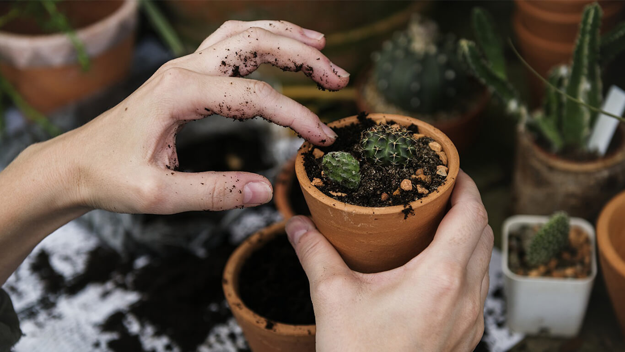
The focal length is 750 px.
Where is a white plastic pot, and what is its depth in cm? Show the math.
Pixel: (546, 292)
Edges: (535, 216), (552, 335)
Apparent span = √((552 − 535)² + (335 − 216)²) = 120 px
Physical span ≈ 8.3 cm
Distance = focal length × physical span / apparent span = 750 × 8.3 / 120 = 51.9 cm
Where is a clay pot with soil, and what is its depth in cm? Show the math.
Pixel: (379, 187)
Edges: (332, 244), (431, 126)
Apparent span = √((431 − 332)² + (244 − 126)²) = 154 px
Physical span ≈ 8.3 cm
Distance = focal length × physical span / apparent span = 750 × 8.3 / 154 = 40.4 cm
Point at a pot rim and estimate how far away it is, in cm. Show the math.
Pixel: (391, 208)
Edges: (300, 181), (459, 156)
Apparent span = √((459 − 300)² + (181 − 156)²) = 161 px
Physical span ≈ 8.6 cm
Distance = focal length × physical span / apparent span = 750 × 8.6 / 161 = 40.1 cm
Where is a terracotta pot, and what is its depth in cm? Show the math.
Pixel: (380, 223)
Edges: (327, 239), (459, 168)
Apparent span = √((459 − 327)² + (239 − 168)²) = 150 px
Physical span ≈ 7.9 cm
Distance = focal length × physical span / apparent span = 750 × 7.9 / 150 = 39.5 cm
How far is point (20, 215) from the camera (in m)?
0.41
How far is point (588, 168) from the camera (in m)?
0.56
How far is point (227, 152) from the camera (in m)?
0.68
